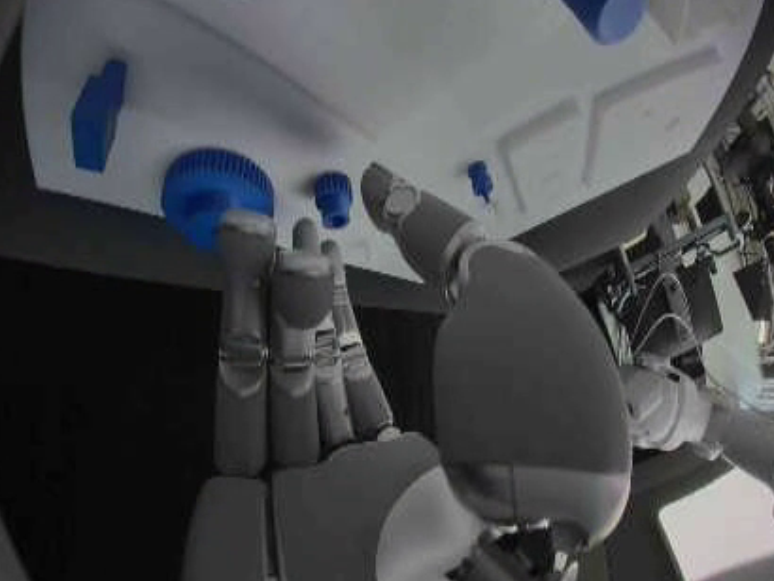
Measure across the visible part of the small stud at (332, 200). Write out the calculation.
Real size ≈ 1.9 cm
Opposite edges: (316, 200), (352, 200)
Apparent size = 352 − 316 = 36 px
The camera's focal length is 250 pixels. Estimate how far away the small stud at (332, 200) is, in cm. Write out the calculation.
Depth = focal length × real size / apparent size = 250 × 1.9 / 36 = 13.2 cm
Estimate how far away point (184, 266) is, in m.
0.17
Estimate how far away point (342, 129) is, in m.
0.11
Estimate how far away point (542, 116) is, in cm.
12.2
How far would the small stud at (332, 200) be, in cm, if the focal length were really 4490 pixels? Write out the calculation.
Depth = focal length × real size / apparent size = 4490 × 1.9 / 36 = 237.0 cm
